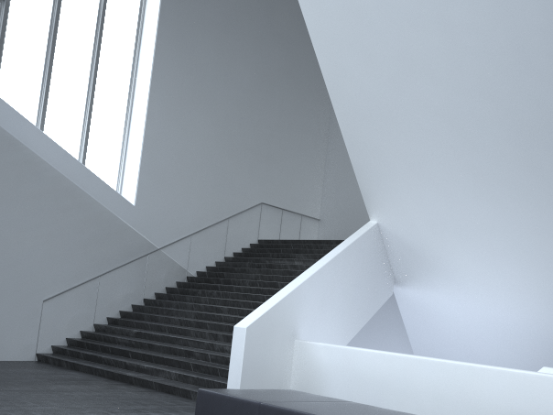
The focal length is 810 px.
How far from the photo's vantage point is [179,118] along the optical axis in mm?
21238

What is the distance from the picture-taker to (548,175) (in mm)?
12361

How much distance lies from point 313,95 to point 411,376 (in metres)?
15.8

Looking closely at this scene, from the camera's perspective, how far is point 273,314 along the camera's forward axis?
525 inches

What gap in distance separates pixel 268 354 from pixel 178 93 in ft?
32.2

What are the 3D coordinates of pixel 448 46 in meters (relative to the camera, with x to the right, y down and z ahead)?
(2.57, -2.42, 12.06)

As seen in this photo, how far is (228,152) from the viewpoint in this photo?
22927 millimetres

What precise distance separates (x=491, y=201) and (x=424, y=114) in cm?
196

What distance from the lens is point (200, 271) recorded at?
71.2ft

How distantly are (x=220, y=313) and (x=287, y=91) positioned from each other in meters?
9.67

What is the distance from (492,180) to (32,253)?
9.69 metres

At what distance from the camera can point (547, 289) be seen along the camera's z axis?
1464cm

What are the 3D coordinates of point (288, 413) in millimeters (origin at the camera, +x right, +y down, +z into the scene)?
(129, 2137, 8387)

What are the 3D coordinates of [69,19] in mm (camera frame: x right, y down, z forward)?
(-4660, -4238, 18999)

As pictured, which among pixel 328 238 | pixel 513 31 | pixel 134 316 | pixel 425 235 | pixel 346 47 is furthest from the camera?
pixel 328 238

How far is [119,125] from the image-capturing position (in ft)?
66.7

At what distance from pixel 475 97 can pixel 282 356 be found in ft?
17.5

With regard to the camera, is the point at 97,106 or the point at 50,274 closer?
the point at 50,274

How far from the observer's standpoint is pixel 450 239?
16.0m

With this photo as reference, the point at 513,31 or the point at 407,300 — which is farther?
the point at 407,300

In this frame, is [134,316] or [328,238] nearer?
[134,316]

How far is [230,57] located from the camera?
22917 millimetres

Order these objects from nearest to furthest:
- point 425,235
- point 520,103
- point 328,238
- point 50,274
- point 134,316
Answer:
point 520,103 < point 425,235 < point 50,274 < point 134,316 < point 328,238
